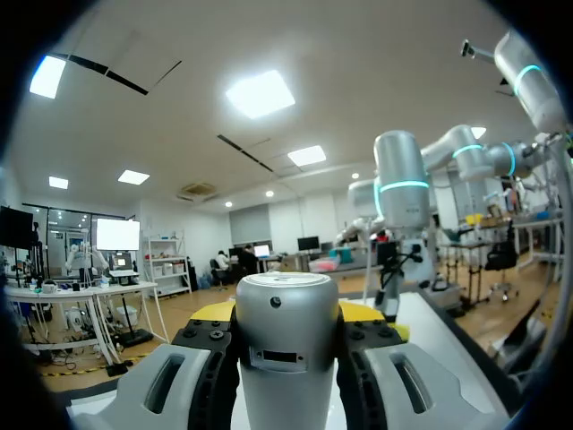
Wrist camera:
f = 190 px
Input: please estimate depth for the surface at (x=212, y=298)
Answer in a sentence.
Output: The surface at (x=212, y=298) sits 12.3 feet from the camera.
Input: In terms of distance from the camera, by what margin does the surface at (x=423, y=138) exceed the surface at (x=404, y=229)? Answer in a sentence.
Output: The camera's distance to the surface at (x=423, y=138) is greater than its distance to the surface at (x=404, y=229) by 8.1 feet.
Input: Order the surface at (x=173, y=153) and the surface at (x=337, y=102) by distance to the camera: which is closest? Answer in a sentence.
Output: Comparing how far the surface at (x=173, y=153) and the surface at (x=337, y=102) are from the camera, the nearer is the surface at (x=337, y=102).
Input: Which is further off, the surface at (x=192, y=168) or the surface at (x=302, y=83)? Answer in a sentence.
Output: Of the surface at (x=192, y=168) and the surface at (x=302, y=83), the more remote from the camera is the surface at (x=192, y=168).
Input: I'd like to know the distance between the surface at (x=404, y=229) and the surface at (x=212, y=298). Answer in a sentence.
Output: The Euclidean distance from the surface at (x=404, y=229) to the surface at (x=212, y=298) measures 14.2 feet.
